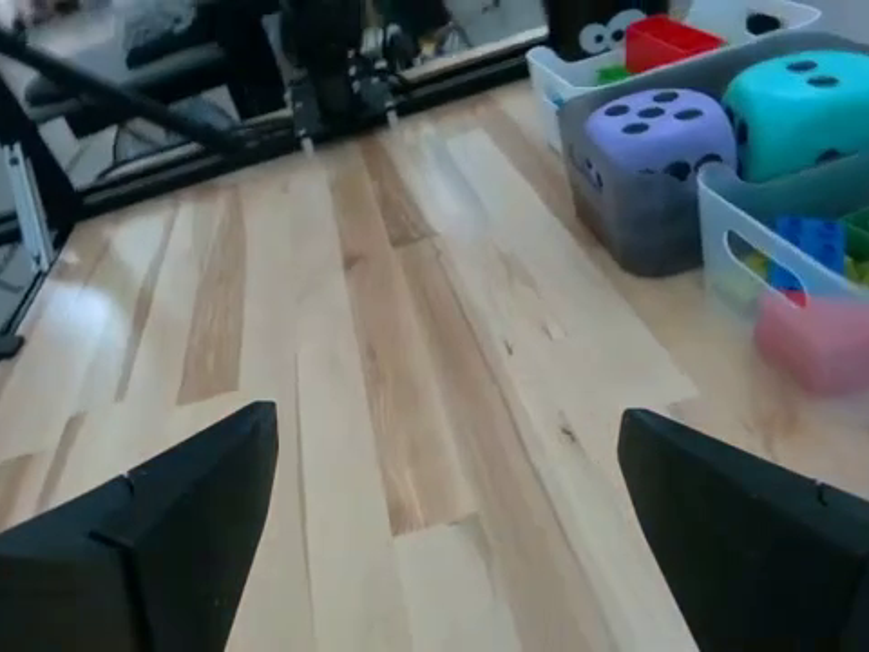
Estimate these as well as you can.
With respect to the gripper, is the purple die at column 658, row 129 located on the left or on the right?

Easy: right.

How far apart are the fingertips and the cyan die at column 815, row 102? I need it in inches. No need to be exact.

The gap is 14 inches.

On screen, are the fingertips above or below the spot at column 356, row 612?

In the 2D image, the fingertips are above the spot at column 356, row 612.

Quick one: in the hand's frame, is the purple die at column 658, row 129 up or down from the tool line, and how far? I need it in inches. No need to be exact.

You'd move 2 inches up.

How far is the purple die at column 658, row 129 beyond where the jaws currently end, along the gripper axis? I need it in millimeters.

282 millimeters.

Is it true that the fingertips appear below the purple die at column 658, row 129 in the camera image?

Yes.

